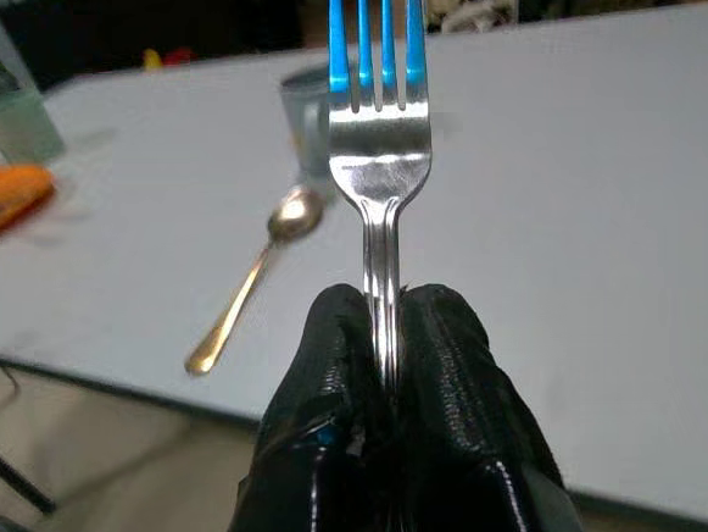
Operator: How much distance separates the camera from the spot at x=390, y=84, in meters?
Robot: about 0.124 meters
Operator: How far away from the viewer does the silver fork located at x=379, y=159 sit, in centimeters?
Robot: about 11.9 centimeters
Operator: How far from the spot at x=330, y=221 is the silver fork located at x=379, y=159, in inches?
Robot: about 9.9 inches
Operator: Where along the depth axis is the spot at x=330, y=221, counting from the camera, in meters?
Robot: about 0.370 meters
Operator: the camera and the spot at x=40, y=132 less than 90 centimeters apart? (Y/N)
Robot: Y
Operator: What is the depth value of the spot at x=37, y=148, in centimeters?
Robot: about 64.1 centimeters
